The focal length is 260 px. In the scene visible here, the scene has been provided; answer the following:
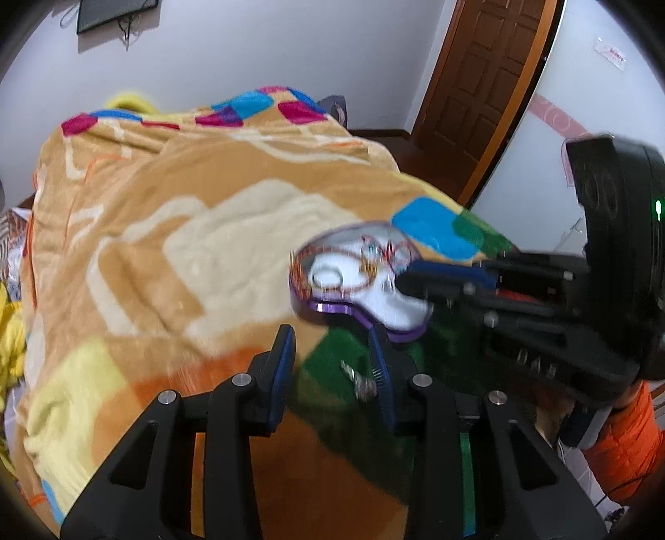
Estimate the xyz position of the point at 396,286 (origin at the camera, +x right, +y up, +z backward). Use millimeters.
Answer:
(39, -11, -154)

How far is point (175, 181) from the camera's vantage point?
0.23 m

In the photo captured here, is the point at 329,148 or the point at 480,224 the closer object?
the point at 480,224

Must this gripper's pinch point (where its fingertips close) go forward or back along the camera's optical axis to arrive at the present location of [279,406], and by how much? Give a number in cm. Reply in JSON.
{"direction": "back", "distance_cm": 5.3}

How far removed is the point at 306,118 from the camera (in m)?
0.58

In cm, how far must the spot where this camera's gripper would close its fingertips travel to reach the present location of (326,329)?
4.5

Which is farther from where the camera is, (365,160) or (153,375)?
(365,160)

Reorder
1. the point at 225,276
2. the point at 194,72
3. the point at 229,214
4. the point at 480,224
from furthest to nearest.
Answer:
the point at 194,72 → the point at 480,224 → the point at 229,214 → the point at 225,276

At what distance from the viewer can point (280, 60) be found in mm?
1014

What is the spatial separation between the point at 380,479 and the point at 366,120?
2.03 meters

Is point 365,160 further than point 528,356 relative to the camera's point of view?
Yes

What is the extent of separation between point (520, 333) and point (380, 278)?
11.1 centimetres

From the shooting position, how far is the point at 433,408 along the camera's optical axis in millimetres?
64

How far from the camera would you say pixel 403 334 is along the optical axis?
5.81 inches

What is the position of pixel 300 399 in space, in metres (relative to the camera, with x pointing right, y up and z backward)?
(-0.019, -0.077, -0.134)

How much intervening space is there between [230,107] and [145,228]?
53.3cm

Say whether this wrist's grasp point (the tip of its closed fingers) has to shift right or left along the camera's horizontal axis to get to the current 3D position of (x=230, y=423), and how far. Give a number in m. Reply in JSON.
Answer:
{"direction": "left", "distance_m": 0.028}

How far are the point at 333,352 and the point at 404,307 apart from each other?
2.18 inches

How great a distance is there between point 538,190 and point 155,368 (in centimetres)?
126.5

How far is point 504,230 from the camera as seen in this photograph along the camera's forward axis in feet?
3.37

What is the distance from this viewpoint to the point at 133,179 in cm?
21.7

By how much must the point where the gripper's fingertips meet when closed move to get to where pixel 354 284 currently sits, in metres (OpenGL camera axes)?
(0.015, 0.023, -0.043)

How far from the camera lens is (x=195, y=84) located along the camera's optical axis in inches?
34.22

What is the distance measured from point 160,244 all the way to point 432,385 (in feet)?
0.75

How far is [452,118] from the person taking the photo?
60.69 inches

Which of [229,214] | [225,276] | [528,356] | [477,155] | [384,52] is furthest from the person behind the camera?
[477,155]

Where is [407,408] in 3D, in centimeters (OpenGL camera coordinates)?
(2.3, -4.4, -6.9)
